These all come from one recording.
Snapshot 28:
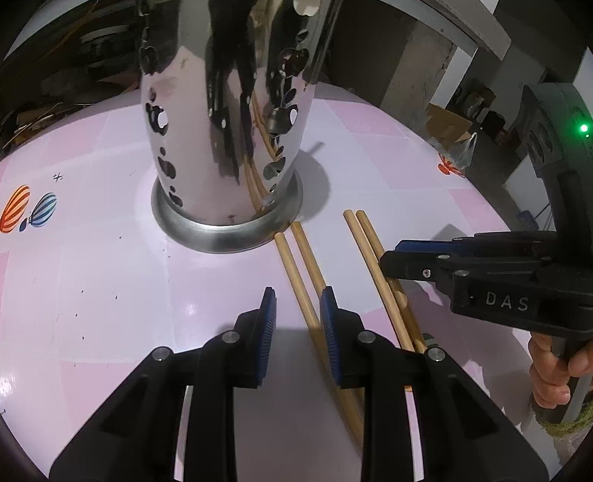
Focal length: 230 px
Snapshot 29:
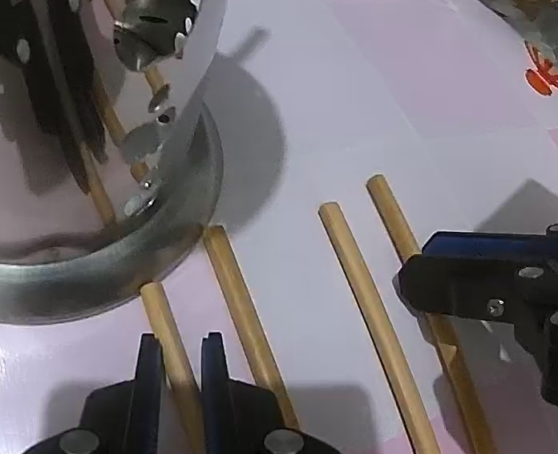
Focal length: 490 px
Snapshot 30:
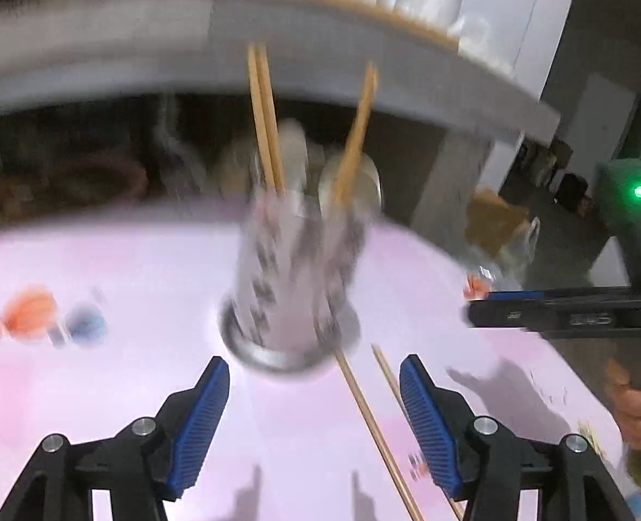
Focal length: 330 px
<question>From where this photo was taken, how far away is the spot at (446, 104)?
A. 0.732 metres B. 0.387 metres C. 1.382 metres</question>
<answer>B</answer>
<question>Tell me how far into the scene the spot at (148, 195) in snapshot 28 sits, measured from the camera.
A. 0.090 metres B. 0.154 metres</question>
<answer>B</answer>
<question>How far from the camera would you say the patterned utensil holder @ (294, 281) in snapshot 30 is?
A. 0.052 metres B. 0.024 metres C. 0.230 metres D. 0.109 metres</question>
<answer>C</answer>
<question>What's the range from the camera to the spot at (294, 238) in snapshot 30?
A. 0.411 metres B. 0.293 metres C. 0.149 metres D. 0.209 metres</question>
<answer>D</answer>
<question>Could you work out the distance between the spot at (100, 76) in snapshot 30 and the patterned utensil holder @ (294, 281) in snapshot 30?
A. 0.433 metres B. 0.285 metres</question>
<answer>B</answer>
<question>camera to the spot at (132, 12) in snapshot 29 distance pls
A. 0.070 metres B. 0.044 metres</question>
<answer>A</answer>
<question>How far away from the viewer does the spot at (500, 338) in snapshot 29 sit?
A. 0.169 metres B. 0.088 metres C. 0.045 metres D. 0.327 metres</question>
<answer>A</answer>
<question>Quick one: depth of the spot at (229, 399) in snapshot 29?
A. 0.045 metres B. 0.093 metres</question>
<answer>B</answer>
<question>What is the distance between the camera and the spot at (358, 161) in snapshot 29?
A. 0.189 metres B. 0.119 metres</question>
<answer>A</answer>
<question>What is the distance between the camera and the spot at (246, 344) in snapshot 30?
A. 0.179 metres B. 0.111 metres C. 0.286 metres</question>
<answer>C</answer>
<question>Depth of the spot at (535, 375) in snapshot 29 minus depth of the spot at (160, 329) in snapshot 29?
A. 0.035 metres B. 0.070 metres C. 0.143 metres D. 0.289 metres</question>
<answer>A</answer>
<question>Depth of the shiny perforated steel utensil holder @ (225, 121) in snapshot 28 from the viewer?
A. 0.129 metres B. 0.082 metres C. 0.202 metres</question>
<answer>B</answer>
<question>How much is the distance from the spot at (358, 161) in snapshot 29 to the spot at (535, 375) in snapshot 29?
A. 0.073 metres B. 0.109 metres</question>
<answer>B</answer>
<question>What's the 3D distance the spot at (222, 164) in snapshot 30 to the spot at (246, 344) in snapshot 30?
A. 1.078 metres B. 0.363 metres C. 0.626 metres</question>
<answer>B</answer>
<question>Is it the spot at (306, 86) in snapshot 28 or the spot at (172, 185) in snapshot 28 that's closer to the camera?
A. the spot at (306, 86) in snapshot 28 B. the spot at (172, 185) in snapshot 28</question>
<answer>A</answer>
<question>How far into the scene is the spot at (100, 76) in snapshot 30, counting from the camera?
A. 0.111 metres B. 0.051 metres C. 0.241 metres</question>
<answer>C</answer>
